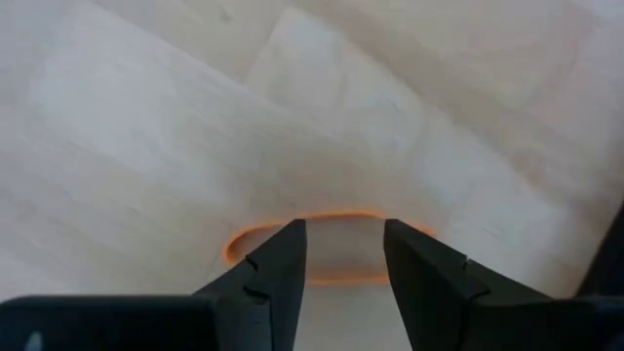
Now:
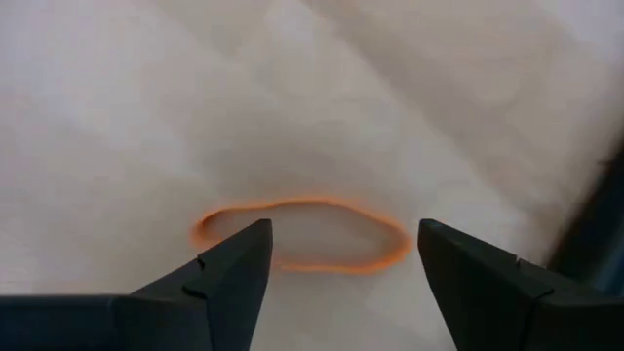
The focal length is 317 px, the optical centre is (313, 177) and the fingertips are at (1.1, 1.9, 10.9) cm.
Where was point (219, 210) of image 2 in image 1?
[245, 231]
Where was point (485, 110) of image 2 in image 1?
[510, 103]
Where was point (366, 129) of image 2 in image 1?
[387, 135]
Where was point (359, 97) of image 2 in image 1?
[377, 104]
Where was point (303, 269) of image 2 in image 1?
[332, 282]
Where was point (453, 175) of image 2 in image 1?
[483, 174]
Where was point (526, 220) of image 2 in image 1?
[567, 214]
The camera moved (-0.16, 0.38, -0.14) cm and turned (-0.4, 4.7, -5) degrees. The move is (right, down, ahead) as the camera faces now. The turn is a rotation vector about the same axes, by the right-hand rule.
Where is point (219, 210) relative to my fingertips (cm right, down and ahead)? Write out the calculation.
Match in image 1: (245, 231)
Lens distortion: small
With the camera's turn undone = (245, 231) rotated by (0.4, -4.7, 5) degrees = (213, 222)
Shift in y = 222 − 210 = 12 px
Pixels from centre = 222 − 177 = 45 px
Depth = (focal length × move down − pixels from centre × move ahead) / shift = (317 × 0.38 − 45 × (-0.14)) / 12 = (120.46 − (-6.3)) / 12 = 126.76 / 12 = 10.6 cm
Right of the camera = (x − centre x) × depth / focal length = (219 − 313) × 10.6 / 317 = -3.1 cm
Down from the camera = (y − centre y) × depth / focal length = (210 − 177) × 10.6 / 317 = 1.1 cm
Offset = (right, down, depth) − fingertips = (-3.1, 1.1, 10.6) − (1.1, 1.9, 10.9) = (-4.2, -0.8, -0.3) cm
Would the fingertips close on that exact spot? maybe
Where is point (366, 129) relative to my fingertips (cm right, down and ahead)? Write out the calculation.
Match in image 1: (387, 135)
Lens distortion: small
With the camera's turn undone = (387, 135) rotated by (0.4, -4.7, 5) degrees = (364, 139)
Shift in y = 139 − 129 = 10 px
Pixels from centre = 139 − 177 = -38 px
Depth = (focal length × move down − pixels from centre × move ahead) / shift = (317 × 0.38 − (-38) × (-0.14)) / 10 = (120.46 − 5.32) / 10 = 115.14 / 10 = 11.5 cm
Right of the camera = (x − centre x) × depth / focal length = (366 − 313) × 11.5 / 317 = 1.9 cm
Down from the camera = (y − centre y) × depth / focal length = (129 − 177) × 11.5 / 317 = -1.7 cm
Offset = (right, down, depth) − fingertips = (1.9, -1.7, 11.5) − (1.1, 1.9, 10.9) = (0.8, -3.6, 0.6) cm
Would the fingertips close on that exact spot? no
